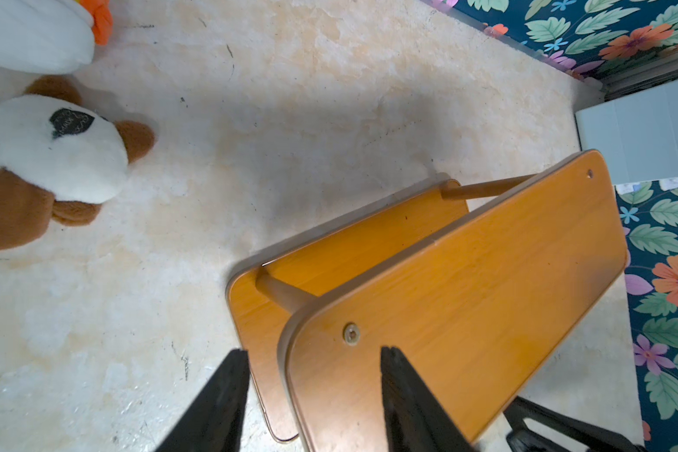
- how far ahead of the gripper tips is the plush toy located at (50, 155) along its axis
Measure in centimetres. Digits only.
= 10.1
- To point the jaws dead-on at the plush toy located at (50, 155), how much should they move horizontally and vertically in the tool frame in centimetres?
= left by 15.8 and up by 3.2
